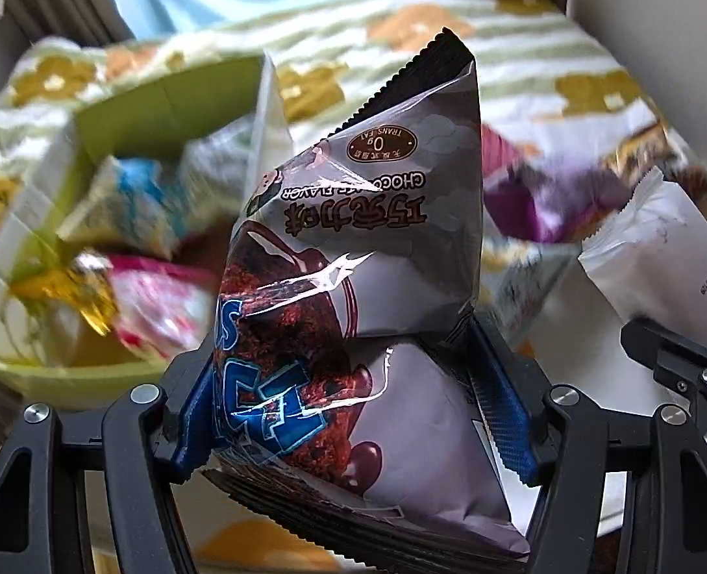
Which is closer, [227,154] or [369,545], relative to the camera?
[369,545]

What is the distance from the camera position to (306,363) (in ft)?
0.27

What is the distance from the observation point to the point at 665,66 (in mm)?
647

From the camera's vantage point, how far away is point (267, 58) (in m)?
0.31

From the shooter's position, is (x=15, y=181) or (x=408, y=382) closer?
(x=408, y=382)

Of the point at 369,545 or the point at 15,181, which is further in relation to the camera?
the point at 15,181

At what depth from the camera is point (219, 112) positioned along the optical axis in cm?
37.2

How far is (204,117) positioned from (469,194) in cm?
38.3

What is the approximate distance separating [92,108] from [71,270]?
0.19m

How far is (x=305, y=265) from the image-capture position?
0.278ft

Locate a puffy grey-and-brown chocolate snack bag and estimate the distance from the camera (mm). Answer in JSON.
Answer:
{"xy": [356, 273], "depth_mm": 81}

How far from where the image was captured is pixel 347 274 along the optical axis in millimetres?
81

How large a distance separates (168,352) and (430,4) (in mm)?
1165

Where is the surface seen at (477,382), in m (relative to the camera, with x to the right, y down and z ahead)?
(0.030, 0.024, 0.094)

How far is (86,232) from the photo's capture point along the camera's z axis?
332mm

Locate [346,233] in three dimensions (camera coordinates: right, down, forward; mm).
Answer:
(-2, -11, 83)

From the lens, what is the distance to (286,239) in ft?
0.28

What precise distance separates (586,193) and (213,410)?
0.29m
